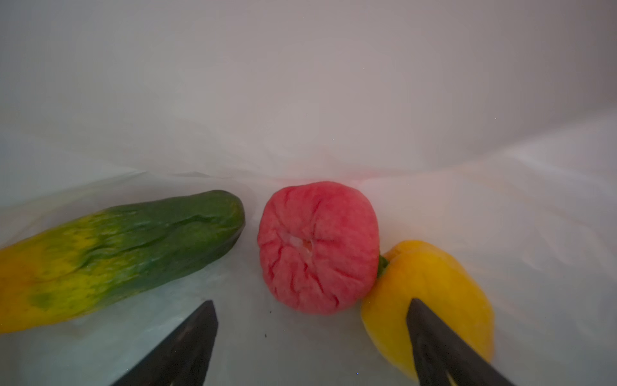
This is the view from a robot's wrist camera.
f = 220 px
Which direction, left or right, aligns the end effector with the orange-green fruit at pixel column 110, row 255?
To line up with the orange-green fruit at pixel column 110, row 255, the gripper must shift left.
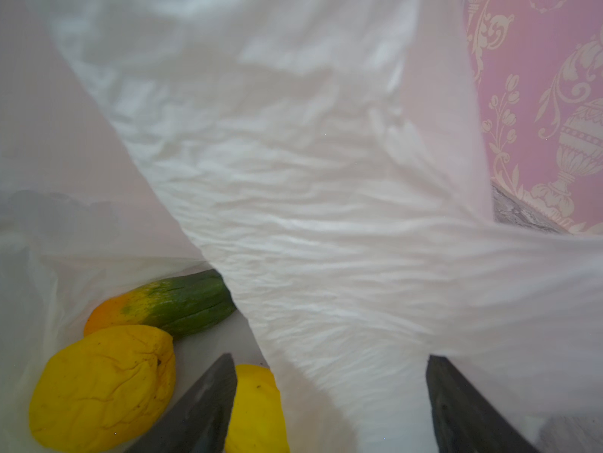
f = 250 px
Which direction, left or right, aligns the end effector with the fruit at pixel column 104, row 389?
To line up with the fruit at pixel column 104, row 389, the gripper must shift left.
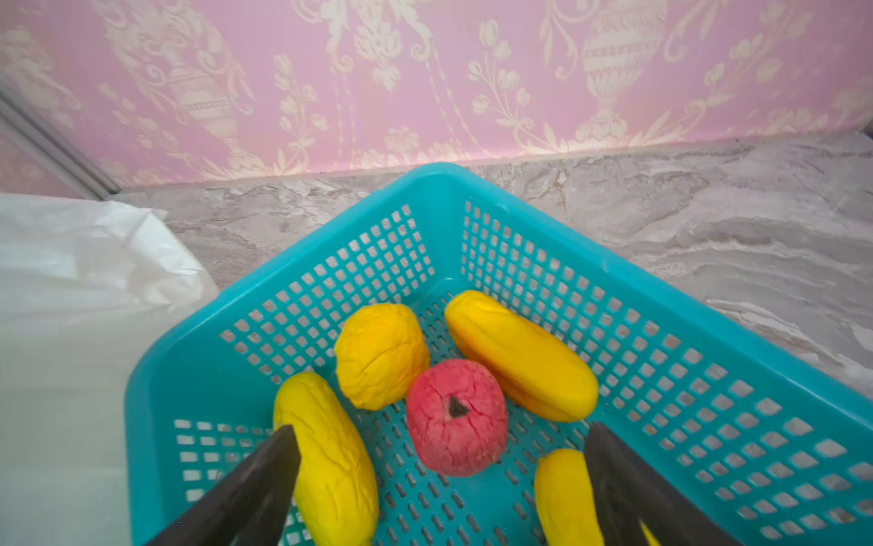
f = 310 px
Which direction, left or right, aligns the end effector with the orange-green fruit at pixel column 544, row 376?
To line up with the orange-green fruit at pixel column 544, row 376, the gripper must shift right.
